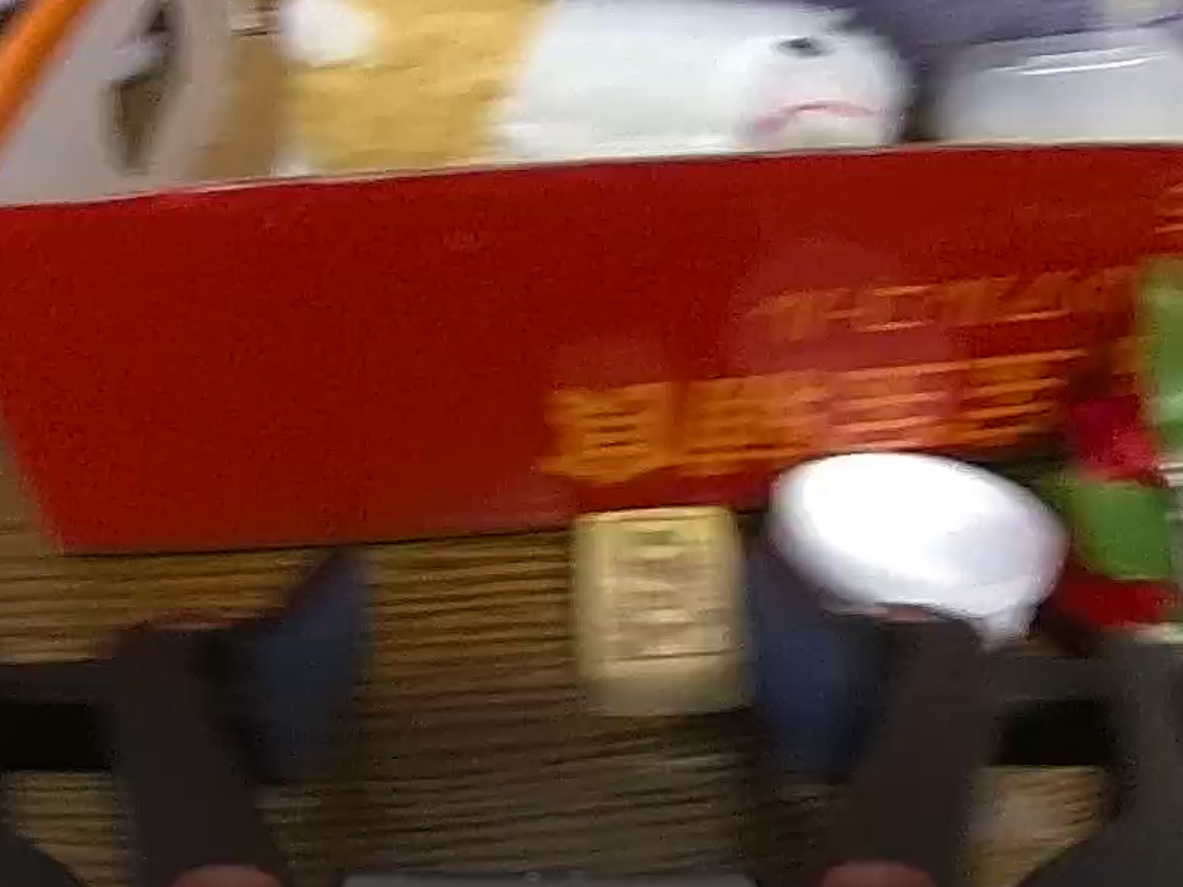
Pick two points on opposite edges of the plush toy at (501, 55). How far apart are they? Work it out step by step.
Physical size ~ 11.4 cm
Opposite edges: (286, 65), (879, 39)
Size in pixels = sqrt((879 - 286)**2 + (65 - 39)**2) = 594 px
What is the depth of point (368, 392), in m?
0.155
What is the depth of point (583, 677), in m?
0.158
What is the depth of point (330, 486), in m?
0.168
